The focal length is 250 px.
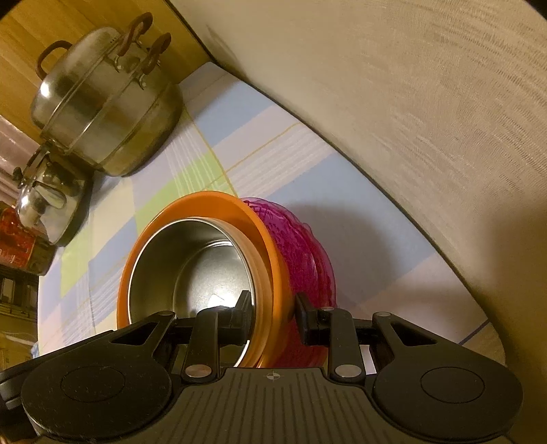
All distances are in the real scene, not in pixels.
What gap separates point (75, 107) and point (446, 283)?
0.558 meters

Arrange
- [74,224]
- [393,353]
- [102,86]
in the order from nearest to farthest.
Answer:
[393,353]
[102,86]
[74,224]

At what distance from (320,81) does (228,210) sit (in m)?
0.144

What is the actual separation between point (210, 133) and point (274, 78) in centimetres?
14.8

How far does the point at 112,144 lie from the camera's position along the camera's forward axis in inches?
15.41

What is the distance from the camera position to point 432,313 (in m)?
0.162

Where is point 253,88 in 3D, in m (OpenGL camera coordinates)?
(-0.026, 0.257, -0.403)

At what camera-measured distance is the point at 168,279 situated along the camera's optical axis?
7.07 inches

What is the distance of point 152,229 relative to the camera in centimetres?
17.6

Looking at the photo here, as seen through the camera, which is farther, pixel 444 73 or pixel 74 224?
pixel 74 224

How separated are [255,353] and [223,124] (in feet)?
1.233

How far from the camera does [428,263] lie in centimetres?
17.8

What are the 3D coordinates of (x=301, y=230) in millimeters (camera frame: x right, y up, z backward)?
(22, 1, -165)

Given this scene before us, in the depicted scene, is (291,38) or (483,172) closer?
(483,172)

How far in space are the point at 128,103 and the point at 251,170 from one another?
0.272m

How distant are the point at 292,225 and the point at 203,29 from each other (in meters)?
0.507

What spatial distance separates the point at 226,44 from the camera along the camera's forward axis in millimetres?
364

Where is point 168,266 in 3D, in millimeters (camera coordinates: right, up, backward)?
(-73, -25, -178)

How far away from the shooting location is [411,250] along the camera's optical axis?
0.622ft

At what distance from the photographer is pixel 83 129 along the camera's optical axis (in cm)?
34.4

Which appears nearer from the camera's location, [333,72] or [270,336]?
[270,336]

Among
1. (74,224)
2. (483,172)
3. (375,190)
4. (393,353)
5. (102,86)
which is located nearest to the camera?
(393,353)

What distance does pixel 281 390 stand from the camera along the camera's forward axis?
0.050m
